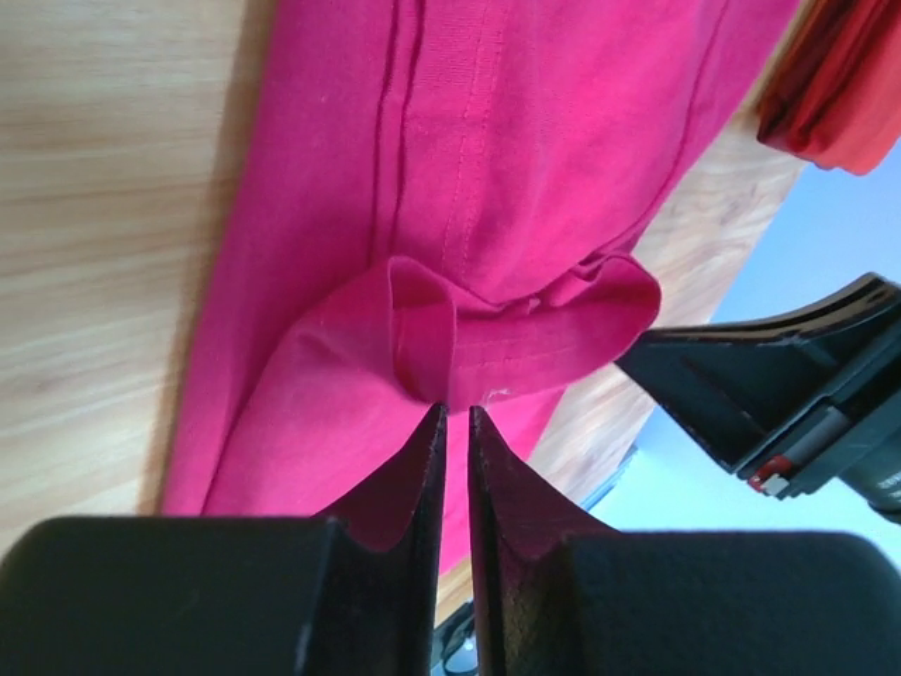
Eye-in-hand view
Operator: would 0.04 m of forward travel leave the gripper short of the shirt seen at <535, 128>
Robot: Yes.
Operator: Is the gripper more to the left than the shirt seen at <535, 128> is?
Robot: Yes.
